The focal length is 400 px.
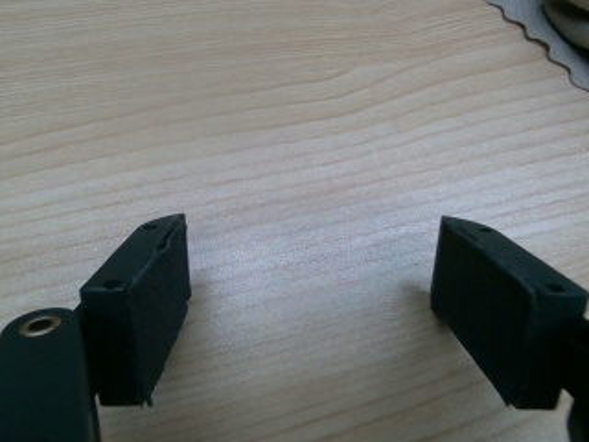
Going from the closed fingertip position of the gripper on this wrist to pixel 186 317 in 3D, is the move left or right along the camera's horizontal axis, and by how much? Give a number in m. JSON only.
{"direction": "left", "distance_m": 0.031}

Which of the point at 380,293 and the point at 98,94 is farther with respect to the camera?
the point at 98,94

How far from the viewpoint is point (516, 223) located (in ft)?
0.389

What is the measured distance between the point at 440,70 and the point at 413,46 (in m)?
0.016

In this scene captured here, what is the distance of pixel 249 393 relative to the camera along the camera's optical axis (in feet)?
0.298

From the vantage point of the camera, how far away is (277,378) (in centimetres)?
9.3

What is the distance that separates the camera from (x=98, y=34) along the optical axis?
6.00 inches

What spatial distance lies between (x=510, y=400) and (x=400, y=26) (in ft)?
0.475

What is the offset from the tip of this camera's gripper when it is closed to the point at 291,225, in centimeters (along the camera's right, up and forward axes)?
(-0.5, 0.5, 0.1)

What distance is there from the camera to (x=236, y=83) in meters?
0.142

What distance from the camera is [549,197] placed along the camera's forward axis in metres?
0.124

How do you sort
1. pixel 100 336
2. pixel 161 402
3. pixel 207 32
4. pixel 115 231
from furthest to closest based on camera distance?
1. pixel 207 32
2. pixel 115 231
3. pixel 161 402
4. pixel 100 336

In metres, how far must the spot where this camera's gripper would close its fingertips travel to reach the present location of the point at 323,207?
0.012

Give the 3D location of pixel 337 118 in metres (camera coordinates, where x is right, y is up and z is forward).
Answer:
(0.014, 0.035, 0.136)

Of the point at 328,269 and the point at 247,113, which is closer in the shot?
the point at 328,269

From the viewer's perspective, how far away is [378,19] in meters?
0.166

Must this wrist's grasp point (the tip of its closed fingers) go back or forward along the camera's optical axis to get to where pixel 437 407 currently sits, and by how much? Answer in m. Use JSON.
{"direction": "back", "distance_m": 0.021}

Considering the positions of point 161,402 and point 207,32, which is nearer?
point 161,402

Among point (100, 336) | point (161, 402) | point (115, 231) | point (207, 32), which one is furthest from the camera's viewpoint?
point (207, 32)

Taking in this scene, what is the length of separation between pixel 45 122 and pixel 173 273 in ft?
0.293

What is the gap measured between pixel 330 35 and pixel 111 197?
10.5 centimetres

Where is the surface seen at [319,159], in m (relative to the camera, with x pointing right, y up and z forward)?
(0.008, 0.019, 0.127)

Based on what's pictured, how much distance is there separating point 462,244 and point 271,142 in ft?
0.230

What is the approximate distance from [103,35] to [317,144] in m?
0.098

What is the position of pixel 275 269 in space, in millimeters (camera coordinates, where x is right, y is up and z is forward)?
(-5, -13, 107)

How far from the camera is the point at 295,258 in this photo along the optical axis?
109 mm

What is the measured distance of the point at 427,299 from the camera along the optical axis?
10.6cm
